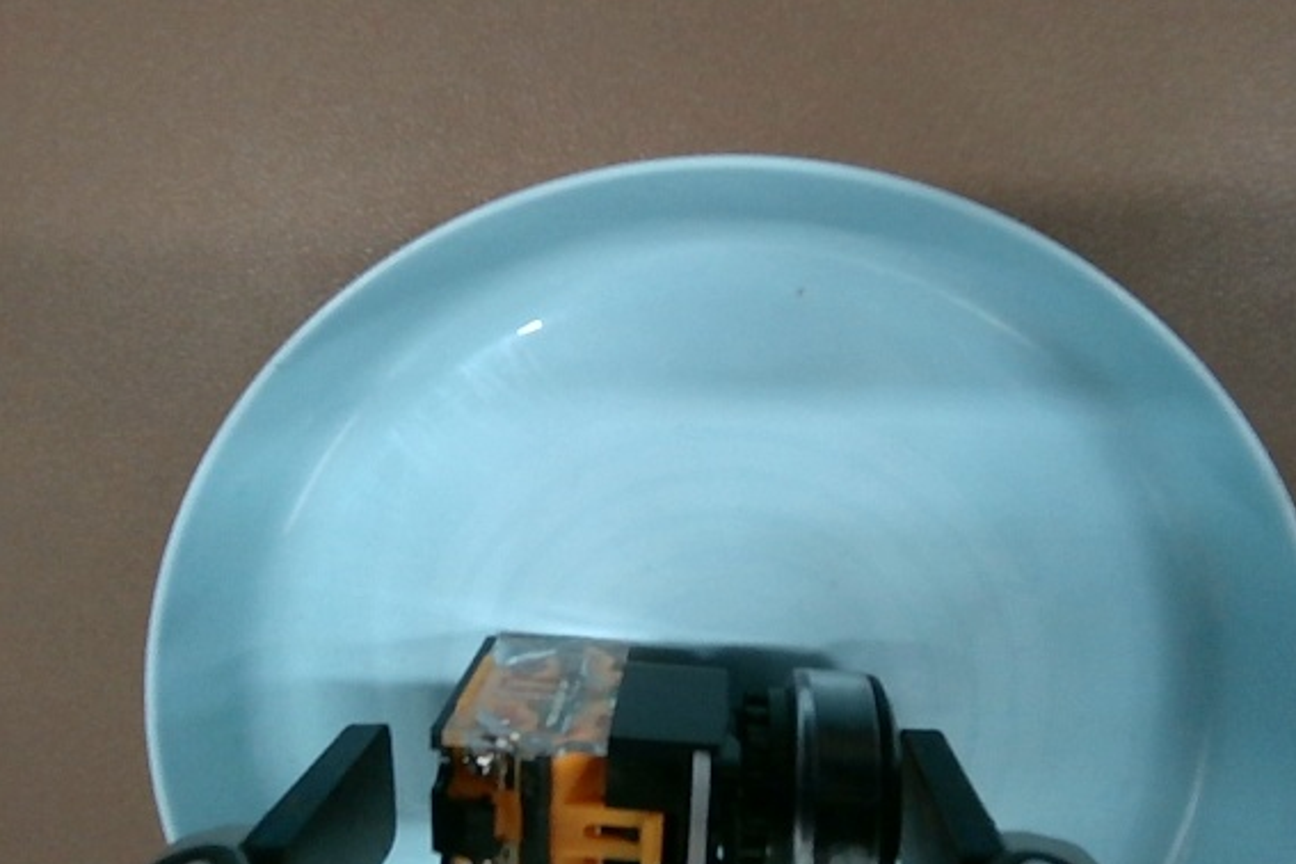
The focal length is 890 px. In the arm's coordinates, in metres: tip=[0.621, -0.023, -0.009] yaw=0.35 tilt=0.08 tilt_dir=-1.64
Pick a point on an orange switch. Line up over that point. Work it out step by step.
Orange switch: pixel (659, 792)
Going straight down, the gripper lands at: (644, 781)
Gap right in the image ≈ 0.007 m
Gap up in the image ≈ 0.021 m
Image right, in the arm's axes = (cos(yaw), sin(yaw)) = (cos(0.35), sin(0.35)) = (0.939, 0.343)
Image up, in the arm's axes = (-sin(yaw), cos(yaw)) = (-0.343, 0.939)
Move = gap right · image right + gap up · image up = 0.007 · (0.939, 0.343) + 0.021 · (-0.343, 0.939) = (-0.001, 0.022) m
New position = tip + move = (0.621, -0.023) + (-0.001, 0.022) = (0.620, -0.001) m
Distance to move = √((-0.001)² + 0.022²) = 0.022 m
Lined up before the move (within 0.02 m)? 0.022 ≥ 0.02, so no
